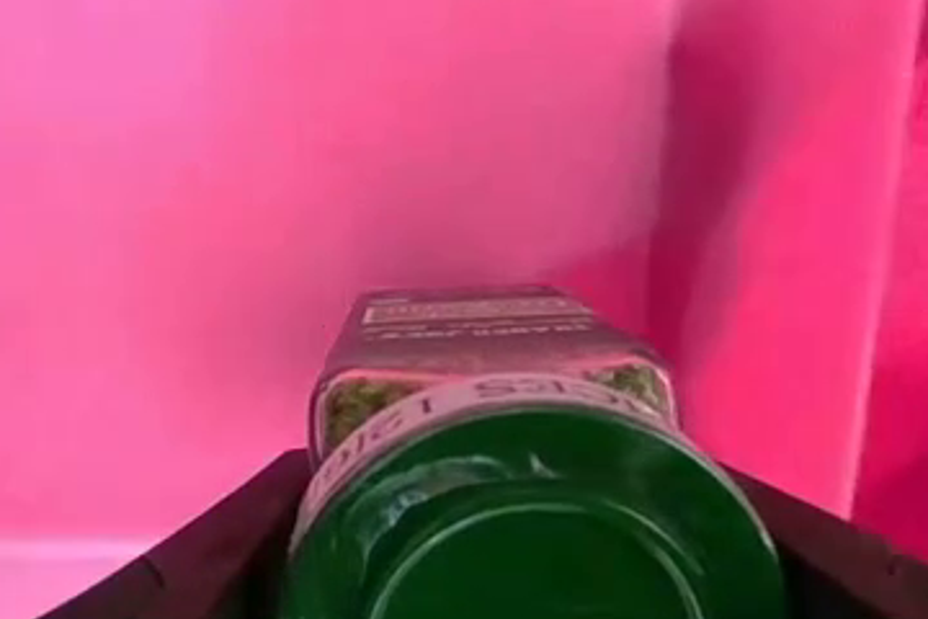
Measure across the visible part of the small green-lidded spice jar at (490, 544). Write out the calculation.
Physical size ≈ 4.1 cm
Opposite edges: (292, 544), (772, 544)
Size in the image = 772 - 292 = 480 px
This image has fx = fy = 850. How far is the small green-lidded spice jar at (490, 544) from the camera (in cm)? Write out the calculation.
Depth = focal length * physical size / size in the image = 850 * 4.1 / 480 = 7.3 cm
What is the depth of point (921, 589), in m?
0.067
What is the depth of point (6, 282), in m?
0.170
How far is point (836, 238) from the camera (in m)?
0.124
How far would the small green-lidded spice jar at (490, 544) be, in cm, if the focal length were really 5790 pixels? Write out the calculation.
Depth = focal length * physical size / size in the image = 5790 * 4.1 / 480 = 49.5 cm
